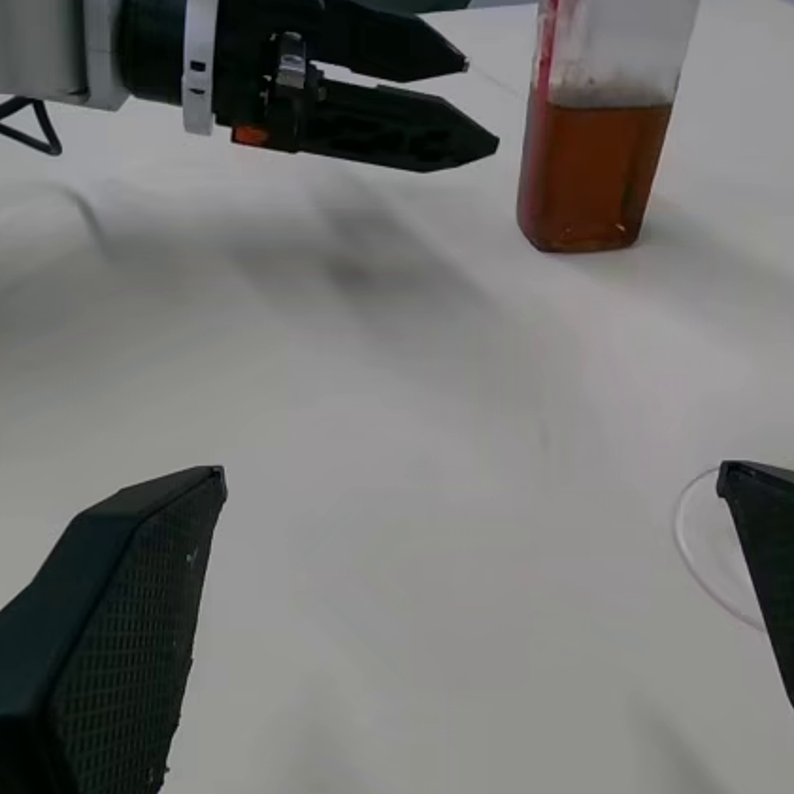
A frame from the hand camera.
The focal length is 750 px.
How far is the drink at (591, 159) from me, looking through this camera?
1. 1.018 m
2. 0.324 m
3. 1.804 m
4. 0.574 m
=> 2
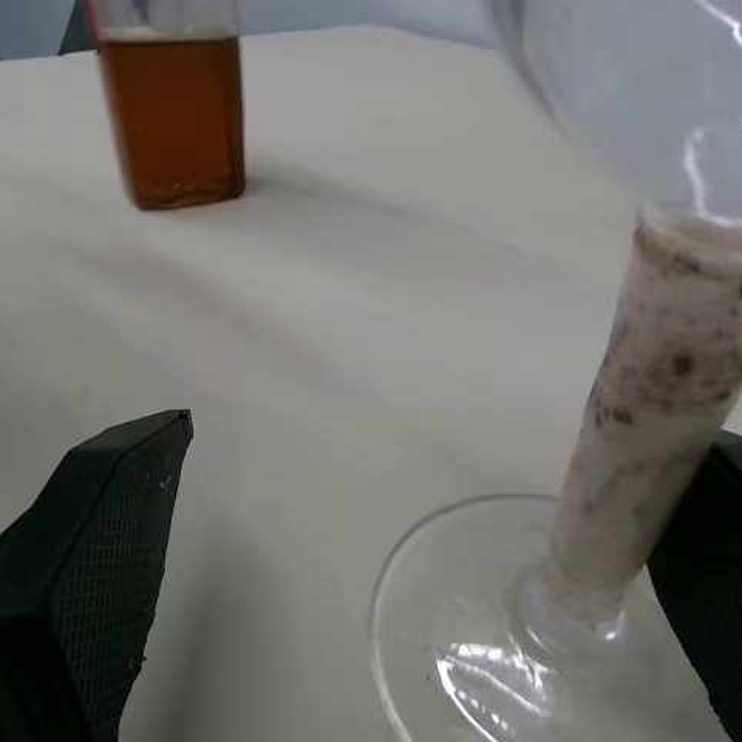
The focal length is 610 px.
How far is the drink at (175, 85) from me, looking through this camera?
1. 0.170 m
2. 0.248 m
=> 2
